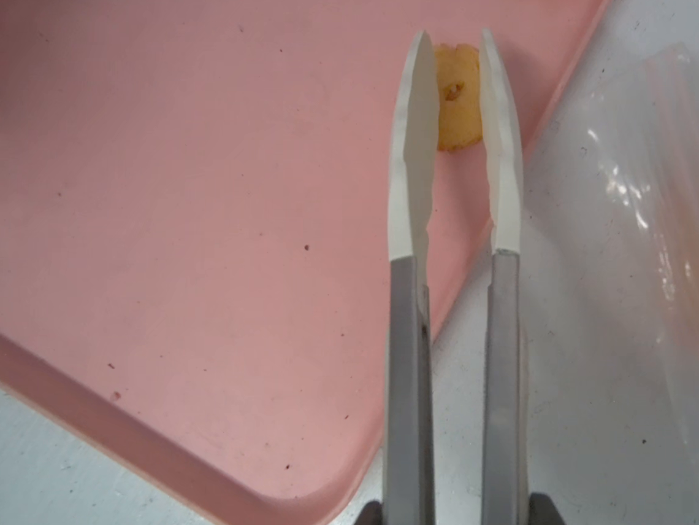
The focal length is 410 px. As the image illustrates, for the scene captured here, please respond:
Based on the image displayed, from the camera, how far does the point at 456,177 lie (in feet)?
0.545

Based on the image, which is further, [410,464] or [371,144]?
[371,144]

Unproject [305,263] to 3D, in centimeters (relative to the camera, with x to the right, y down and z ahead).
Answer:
(-1.5, 0.1, 17.1)

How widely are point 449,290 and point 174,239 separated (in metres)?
0.112

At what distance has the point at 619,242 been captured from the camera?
153mm

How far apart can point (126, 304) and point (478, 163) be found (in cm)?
15.0

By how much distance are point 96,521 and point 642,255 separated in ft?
0.769

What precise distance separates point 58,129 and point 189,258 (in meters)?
0.074

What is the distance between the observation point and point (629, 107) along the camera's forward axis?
0.160 metres

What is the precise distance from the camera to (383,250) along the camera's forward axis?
6.55 inches

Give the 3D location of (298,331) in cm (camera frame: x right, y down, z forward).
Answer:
(-1.8, 2.6, 16.7)

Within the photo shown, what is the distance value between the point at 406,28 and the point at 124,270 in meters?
0.149

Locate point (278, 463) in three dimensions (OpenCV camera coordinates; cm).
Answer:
(-2.6, 7.2, 16.1)

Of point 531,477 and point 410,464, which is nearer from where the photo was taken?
point 410,464

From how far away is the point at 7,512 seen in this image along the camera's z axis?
0.177m

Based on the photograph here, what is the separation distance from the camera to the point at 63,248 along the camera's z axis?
18.8 cm

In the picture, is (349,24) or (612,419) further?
(349,24)

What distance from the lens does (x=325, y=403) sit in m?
0.161

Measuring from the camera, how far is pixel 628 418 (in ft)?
0.464

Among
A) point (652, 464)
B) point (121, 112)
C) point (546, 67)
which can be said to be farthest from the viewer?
point (121, 112)

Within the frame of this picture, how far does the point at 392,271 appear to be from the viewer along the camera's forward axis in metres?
0.098

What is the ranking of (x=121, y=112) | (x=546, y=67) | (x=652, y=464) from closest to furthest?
1. (x=652, y=464)
2. (x=546, y=67)
3. (x=121, y=112)
